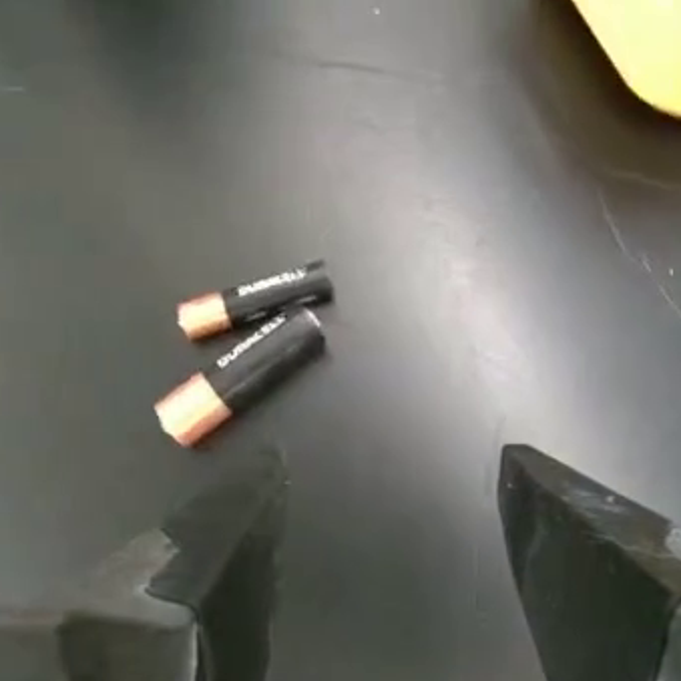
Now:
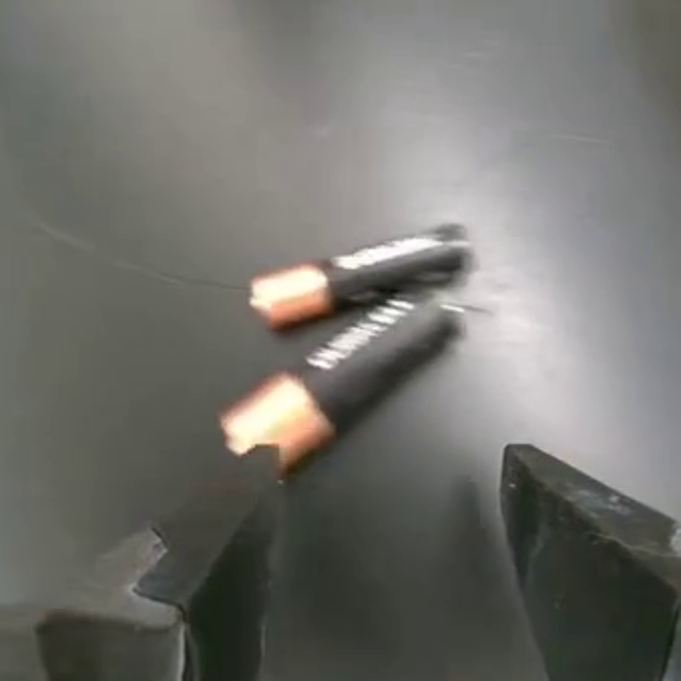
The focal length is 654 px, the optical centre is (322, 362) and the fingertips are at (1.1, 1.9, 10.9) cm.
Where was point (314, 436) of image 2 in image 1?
[220, 418]
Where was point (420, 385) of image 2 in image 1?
[301, 381]
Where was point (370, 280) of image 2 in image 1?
[261, 303]
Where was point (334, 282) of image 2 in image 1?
[234, 304]
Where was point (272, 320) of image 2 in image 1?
[192, 334]
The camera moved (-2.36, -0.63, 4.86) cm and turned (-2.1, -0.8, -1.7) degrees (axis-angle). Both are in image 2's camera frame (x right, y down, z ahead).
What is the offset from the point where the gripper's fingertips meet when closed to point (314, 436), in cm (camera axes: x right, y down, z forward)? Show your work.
In image 1: (220, 418)
Lens distortion: small
Without the rotation = (220, 418) rotated by (2.1, 0.8, 1.7) degrees = (228, 391)
Disparity in x = 228 - 314 = -86 px
Pixels from centre = 228 - 322 = -94 px
Depth = (focal length * move right - pixels from centre * move ahead) / disparity = (654 * (-2.36) - (-94) * 4.86) / (-86) = (-1543.44 - (-456.84)) / (-86) = -1086.6 / (-86) = 12.6 cm
Right of the camera = (x - centre x) * depth / focal length = (314 - 322) * 12.6 / 654 = -0.2 cm
Down from the camera = (y - centre y) * depth / focal length = (436 - 362) * 12.6 / 654 = 1.4 cm
Offset = (right, down, depth) - fingertips = (-0.2, 1.4, 12.6) - (1.1, 1.9, 10.9) = (-1.3, -0.5, 1.7) cm
Between the fingers? no
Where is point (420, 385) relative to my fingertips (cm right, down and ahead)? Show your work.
In image 1: (301, 381)
Lens distortion: small
Without the rotation = (301, 381) rotated by (2.1, 0.8, 1.7) degrees = (310, 357)
Disparity in x = 310 - 420 = -110 px
Pixels from centre = 310 - 322 = -12 px
Depth = (focal length * move right - pixels from centre * move ahead) / disparity = (654 * (-2.36) - (-12) * 4.86) / (-110) = (-1543.44 - (-58.32)) / (-110) = -1485.12 / (-110) = 13.5 cm
Right of the camera = (x - centre x) * depth / focal length = (420 - 322) * 13.5 / 654 = 2.0 cm
Down from the camera = (y - centre y) * depth / focal length = (385 - 362) * 13.5 / 654 = 0.5 cm
Offset = (right, down, depth) - fingertips = (2.0, 0.5, 13.5) - (1.1, 1.9, 10.9) = (0.9, -1.4, 2.6) cm
Between the fingers? no
